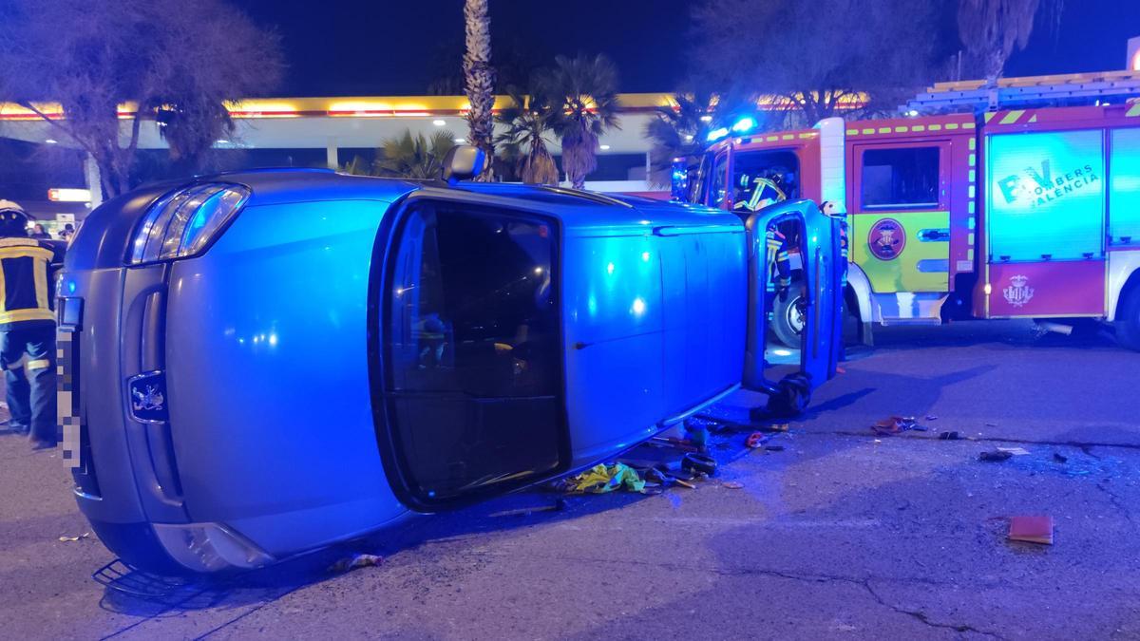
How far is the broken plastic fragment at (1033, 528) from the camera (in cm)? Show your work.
Edges: (1008, 527), (1053, 531)
Real size ≈ 22.9 cm
Size in pixels = √((1053 - 1008)² + (531 - 527)²) = 45 px
Focal length ≈ 850 px
Distance from the camera = focal length × real size / size in pixels = 850 × 22.9 / 45 = 432.6 cm
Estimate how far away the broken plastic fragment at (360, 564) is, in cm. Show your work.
Edges: (330, 567), (383, 557)
Real size ≈ 26.0 cm
Size in pixels = √((383 - 330)² + (567 - 557)²) = 54 px
Distance from the camera = focal length × real size / size in pixels = 850 × 26.0 / 54 = 409.3 cm
